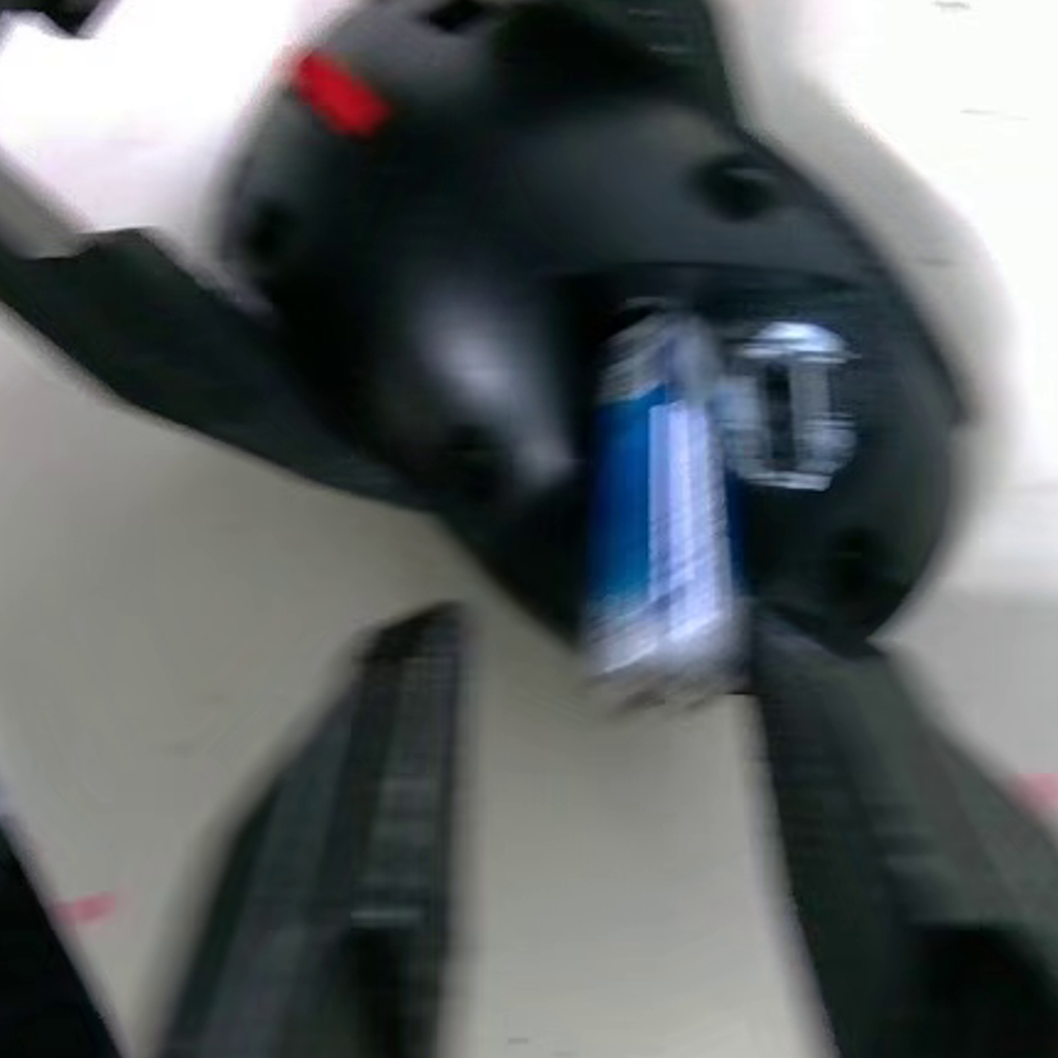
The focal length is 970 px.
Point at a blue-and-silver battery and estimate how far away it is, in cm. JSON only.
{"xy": [664, 607], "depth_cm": 9.0}
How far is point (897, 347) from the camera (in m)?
0.104
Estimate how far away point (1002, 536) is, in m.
0.120
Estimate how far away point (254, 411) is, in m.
0.118
